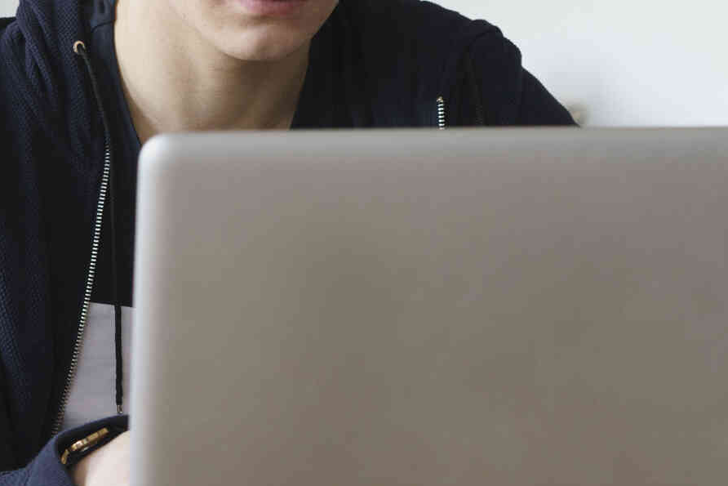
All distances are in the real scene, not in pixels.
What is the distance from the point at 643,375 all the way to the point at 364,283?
0.15 m

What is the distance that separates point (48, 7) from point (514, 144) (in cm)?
80

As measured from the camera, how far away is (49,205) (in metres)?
1.44

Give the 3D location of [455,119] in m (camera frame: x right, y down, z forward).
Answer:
(0.08, -0.11, 1.65)

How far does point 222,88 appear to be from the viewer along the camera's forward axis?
1.57 meters

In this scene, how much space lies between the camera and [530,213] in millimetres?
829

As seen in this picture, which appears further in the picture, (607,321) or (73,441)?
(73,441)

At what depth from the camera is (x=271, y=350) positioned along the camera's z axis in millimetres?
807

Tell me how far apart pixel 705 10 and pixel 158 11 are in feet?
7.87

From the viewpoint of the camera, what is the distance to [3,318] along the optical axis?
138 cm

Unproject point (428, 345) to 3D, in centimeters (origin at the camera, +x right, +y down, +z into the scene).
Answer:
(3, 5, 83)

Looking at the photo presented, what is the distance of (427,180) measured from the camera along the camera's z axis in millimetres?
811

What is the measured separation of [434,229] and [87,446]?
30 cm

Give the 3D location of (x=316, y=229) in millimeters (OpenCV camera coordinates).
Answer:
(-21, -6, 799)

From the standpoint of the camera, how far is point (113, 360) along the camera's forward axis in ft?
4.77

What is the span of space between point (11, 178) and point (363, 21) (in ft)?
1.29

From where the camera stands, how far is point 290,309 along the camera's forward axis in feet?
2.64

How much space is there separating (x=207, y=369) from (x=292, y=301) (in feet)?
0.15

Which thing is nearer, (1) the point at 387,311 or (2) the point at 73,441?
(1) the point at 387,311

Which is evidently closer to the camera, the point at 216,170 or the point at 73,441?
the point at 216,170

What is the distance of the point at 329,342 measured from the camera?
0.81 metres
